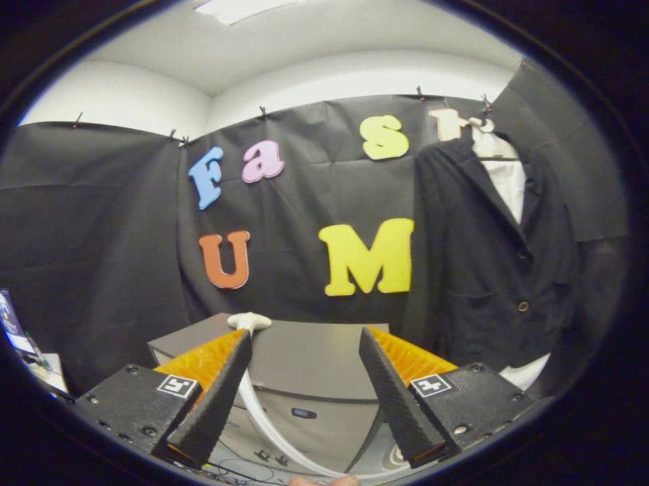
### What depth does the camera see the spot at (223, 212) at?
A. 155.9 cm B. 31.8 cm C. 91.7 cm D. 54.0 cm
C. 91.7 cm

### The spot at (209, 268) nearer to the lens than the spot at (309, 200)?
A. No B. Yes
A. No

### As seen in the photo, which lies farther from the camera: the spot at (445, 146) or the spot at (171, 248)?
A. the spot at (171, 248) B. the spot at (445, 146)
A. the spot at (171, 248)

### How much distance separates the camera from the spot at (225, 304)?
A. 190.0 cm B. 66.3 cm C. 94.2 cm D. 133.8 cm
C. 94.2 cm

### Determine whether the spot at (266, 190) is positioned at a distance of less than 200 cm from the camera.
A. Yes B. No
A. Yes

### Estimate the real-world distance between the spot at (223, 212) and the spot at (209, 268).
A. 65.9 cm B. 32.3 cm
B. 32.3 cm

